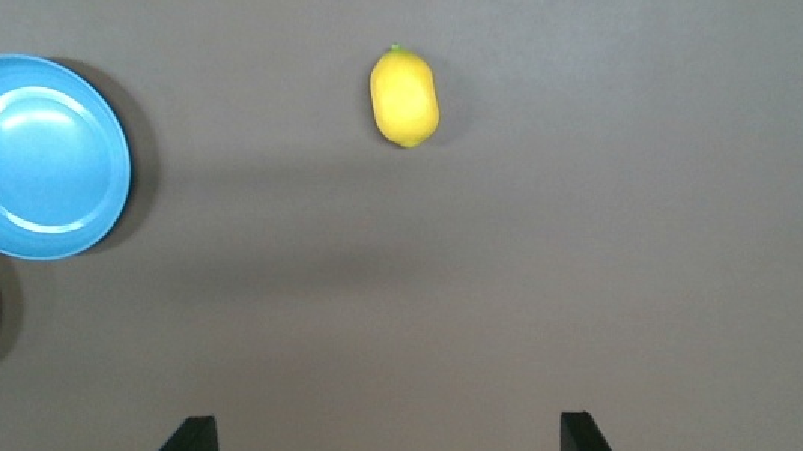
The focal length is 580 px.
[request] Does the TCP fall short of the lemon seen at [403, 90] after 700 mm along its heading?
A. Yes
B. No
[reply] B.
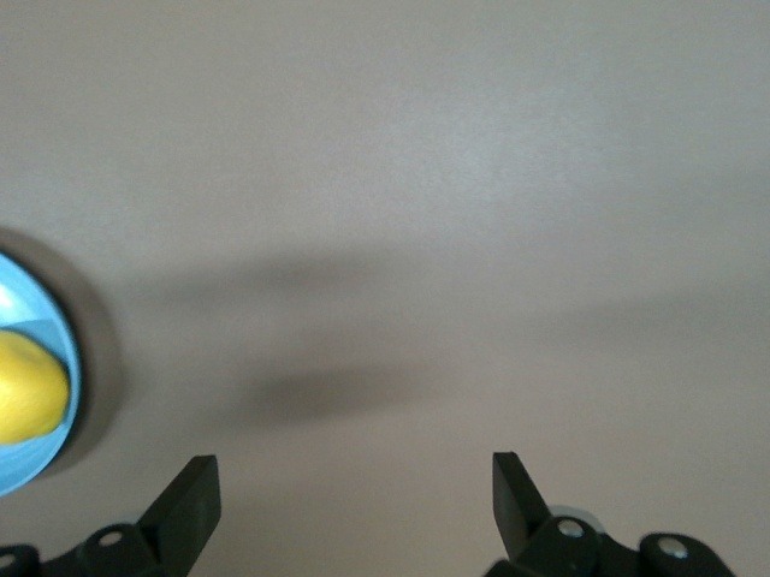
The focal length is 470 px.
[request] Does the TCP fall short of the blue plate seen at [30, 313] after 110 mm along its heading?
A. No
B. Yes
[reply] B.
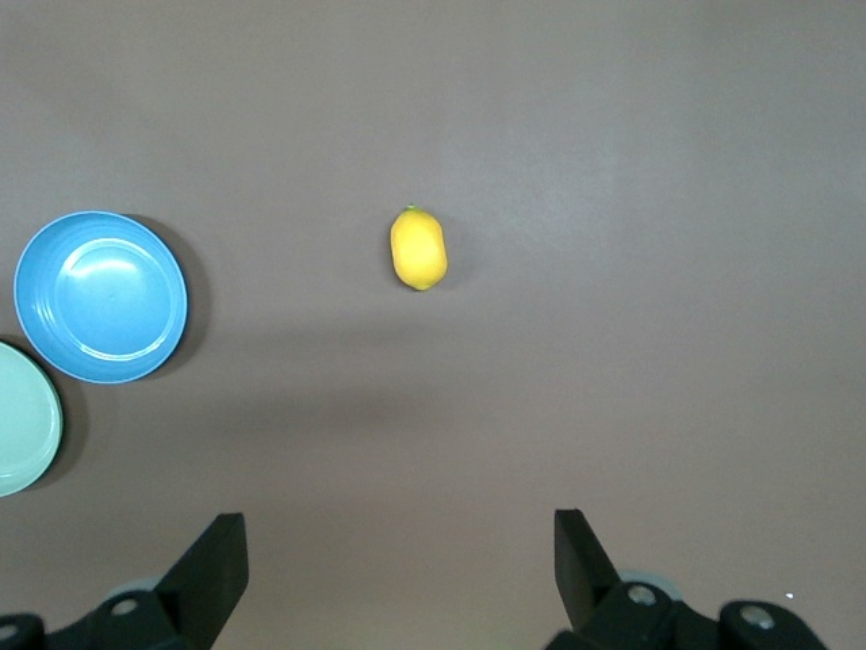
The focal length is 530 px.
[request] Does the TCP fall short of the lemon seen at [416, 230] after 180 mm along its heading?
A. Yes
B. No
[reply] A.
